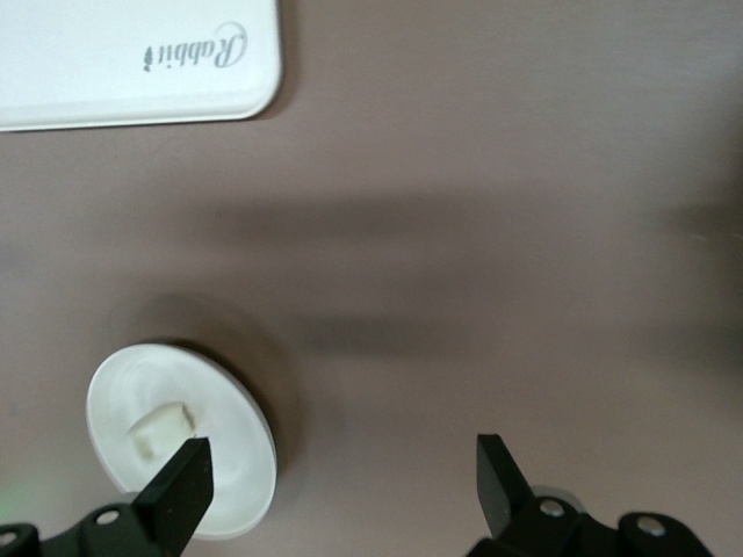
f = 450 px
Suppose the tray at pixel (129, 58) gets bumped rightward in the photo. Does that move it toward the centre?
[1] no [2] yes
[2]
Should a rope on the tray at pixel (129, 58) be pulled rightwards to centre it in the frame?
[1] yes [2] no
[1]
